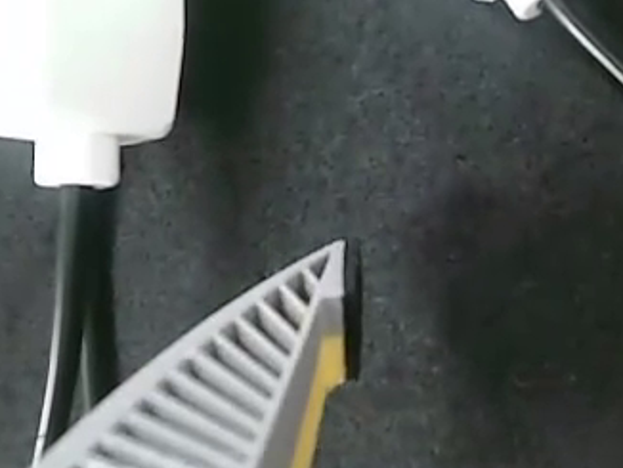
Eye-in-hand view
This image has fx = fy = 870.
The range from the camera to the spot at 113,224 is six inches.
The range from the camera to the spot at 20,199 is seven inches.
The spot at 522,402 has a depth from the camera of five inches.
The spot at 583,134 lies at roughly five inches from the camera.
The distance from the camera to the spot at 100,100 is five inches.
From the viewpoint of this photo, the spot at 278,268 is six inches away.
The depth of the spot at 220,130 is six inches.
